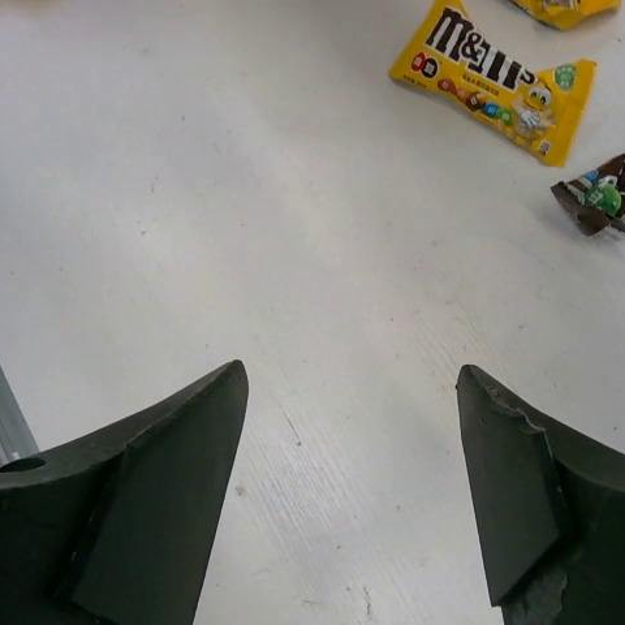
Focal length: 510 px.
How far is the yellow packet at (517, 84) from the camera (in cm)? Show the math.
Actual span ~ 12.3 cm
Edge pixels: (418, 29), (580, 119)
Span in the image = sqrt((580 - 418)**2 + (119 - 29)**2) = 185 px
Distance = focal length * actual span / span in the image = 510 * 12.3 / 185 = 33.9 cm
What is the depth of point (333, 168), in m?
0.352
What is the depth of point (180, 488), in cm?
10.0
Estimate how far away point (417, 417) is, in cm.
31.8
